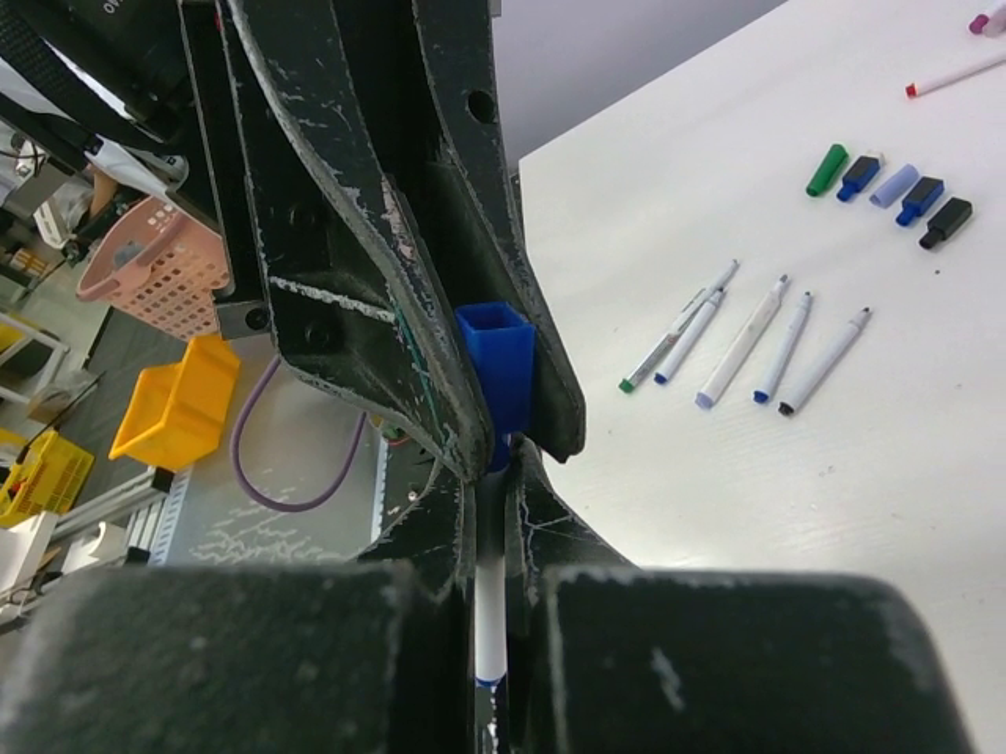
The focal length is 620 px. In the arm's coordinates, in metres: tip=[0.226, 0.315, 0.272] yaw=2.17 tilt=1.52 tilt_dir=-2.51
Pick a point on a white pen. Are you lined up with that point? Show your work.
White pen: at (742, 346)
Spot straight below the gripper: (495, 448)
Error right in the picture ≈ 0.036 m
Error up in the picture ≈ 0.189 m
Picture right, in the arm's axes = (cos(yaw), sin(yaw)) = (cos(2.17), sin(2.17)) = (-0.564, 0.826)
Picture up, in the arm's axes = (-sin(yaw), cos(yaw)) = (-0.826, -0.564)
Move = error right * picture right + error up * picture up = 0.036 * (-0.564, 0.826) + 0.189 * (-0.826, -0.564) = (-0.176, -0.077) m
Target = tip + move = (0.226, 0.315) + (-0.176, -0.077) = (0.050, 0.238) m
Distance to move = sqrt((-0.176)^2 + (-0.077)^2) = 0.192 m
Lined up (within 0.02 m)? 0.192 >= 0.02, so no
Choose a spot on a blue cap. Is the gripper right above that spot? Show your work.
Blue cap: at (892, 189)
Spot straight below the gripper: (495, 448)
Error right in the picture ≈ 0.157 m
Error up in the picture ≈ 0.268 m
Picture right, in the arm's axes = (cos(yaw), sin(yaw)) = (cos(2.17), sin(2.17)) = (-0.564, 0.826)
Picture up, in the arm's axes = (-sin(yaw), cos(yaw)) = (-0.826, -0.564)
Move = error right * picture right + error up * picture up = 0.157 * (-0.564, 0.826) + 0.268 * (-0.826, -0.564) = (-0.310, -0.021) m
Target = tip + move = (0.226, 0.315) + (-0.310, -0.021) = (-0.084, 0.294) m
Distance to move = sqrt((-0.310)^2 + (-0.021)^2) = 0.311 m
Lined up (within 0.02 m)? 0.311 >= 0.02, so no
